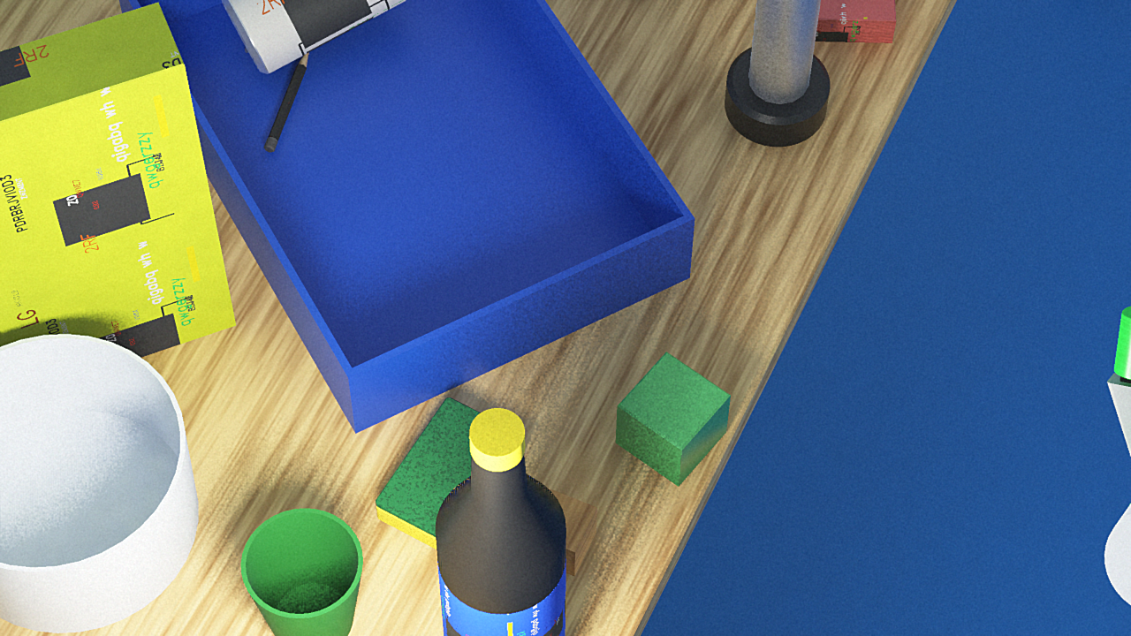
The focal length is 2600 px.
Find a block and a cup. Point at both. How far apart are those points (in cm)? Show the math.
Block: pixel (672, 419), depth ≈ 169.8 cm
Cup: pixel (304, 572), depth ≈ 168.0 cm
Difference in the image plane ≈ 25.8 cm
Depth difference = 169.8 - 168.0 = 1.8 cm
Straight-line distance = √(difference in the image plane² + depth difference²) = √(25.8² + 1.8²) = 25.9 cm
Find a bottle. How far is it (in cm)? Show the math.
Position in the image: (501, 541)
Edge pixels: (436, 522), (565, 522)
Span in the image = 565 - 436 = 129 px
Real span ≈ 7.4 cm
Depth = focal length × real span / span in the image = 2600 × 7.4 / 129 = 149.1 cm
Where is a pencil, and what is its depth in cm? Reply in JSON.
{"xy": [286, 104], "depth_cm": 188.1}
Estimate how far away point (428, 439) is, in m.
1.722
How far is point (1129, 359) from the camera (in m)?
1.428
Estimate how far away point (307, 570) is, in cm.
167.8
